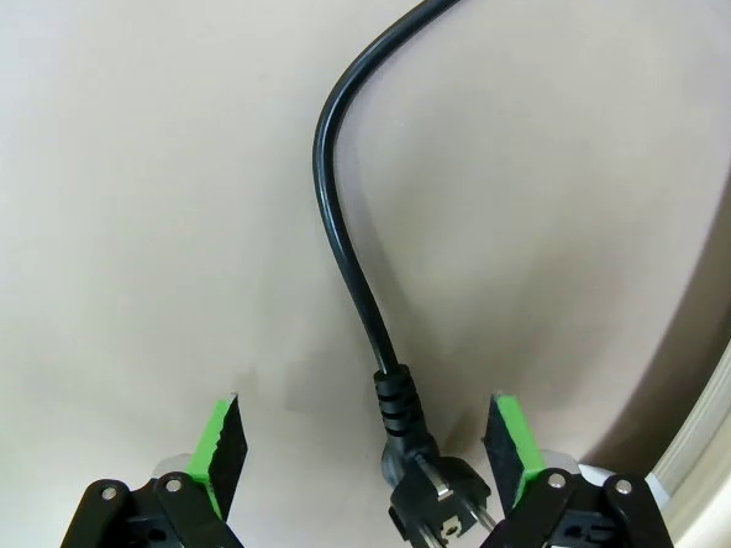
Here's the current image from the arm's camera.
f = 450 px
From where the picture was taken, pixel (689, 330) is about 14.4 centimetres away.
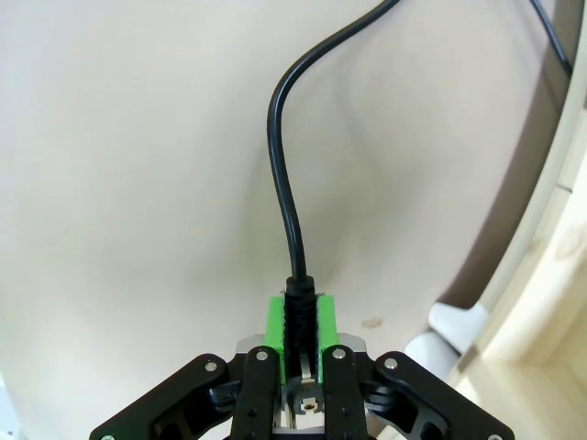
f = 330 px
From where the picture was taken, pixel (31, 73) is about 15.2 centimetres away.
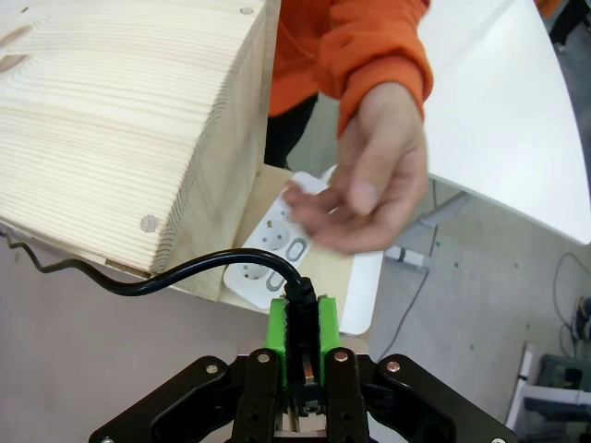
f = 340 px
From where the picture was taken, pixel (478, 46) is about 72.1 centimetres away.
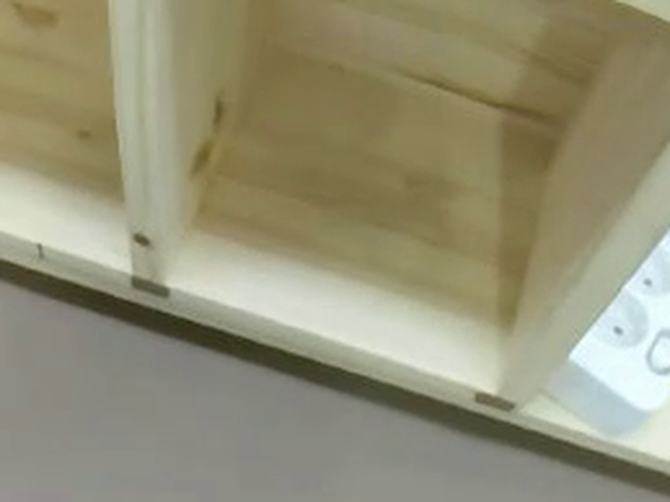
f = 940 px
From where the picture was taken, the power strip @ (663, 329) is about 47.7 centimetres away.
